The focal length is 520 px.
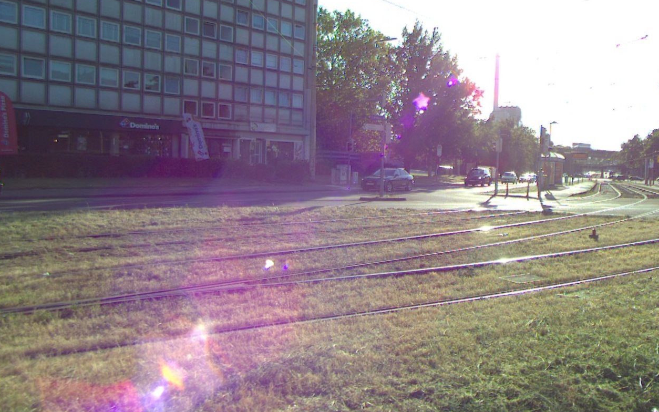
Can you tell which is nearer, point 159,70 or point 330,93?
point 159,70

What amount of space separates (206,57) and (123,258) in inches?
1373

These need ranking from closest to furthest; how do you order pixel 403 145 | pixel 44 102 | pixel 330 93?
pixel 44 102, pixel 403 145, pixel 330 93

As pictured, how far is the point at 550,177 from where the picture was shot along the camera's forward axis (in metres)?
43.1

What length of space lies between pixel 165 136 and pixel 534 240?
109ft

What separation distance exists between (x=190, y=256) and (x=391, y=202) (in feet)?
36.9

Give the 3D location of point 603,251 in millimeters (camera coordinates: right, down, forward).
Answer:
(4842, 775, 8914)

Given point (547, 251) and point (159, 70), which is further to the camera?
point (159, 70)

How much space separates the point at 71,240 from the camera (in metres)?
8.55

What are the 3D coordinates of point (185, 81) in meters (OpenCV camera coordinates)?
(-10.62, -8.87, 38.46)

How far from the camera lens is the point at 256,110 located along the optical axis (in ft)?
141

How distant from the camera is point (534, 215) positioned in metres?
14.9

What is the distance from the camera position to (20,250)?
7701mm

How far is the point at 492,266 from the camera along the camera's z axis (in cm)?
762

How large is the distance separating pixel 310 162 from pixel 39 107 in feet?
55.2

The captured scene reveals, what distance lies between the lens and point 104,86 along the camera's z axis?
114 ft

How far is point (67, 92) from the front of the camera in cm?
3324

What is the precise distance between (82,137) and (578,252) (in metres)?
33.5

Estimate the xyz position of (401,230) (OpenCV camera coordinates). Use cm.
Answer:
(150, 49, 1077)

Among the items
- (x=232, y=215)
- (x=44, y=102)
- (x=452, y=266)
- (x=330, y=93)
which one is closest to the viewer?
(x=452, y=266)

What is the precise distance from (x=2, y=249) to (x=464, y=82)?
179 feet

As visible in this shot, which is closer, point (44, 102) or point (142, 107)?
point (44, 102)

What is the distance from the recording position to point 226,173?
32.2 meters
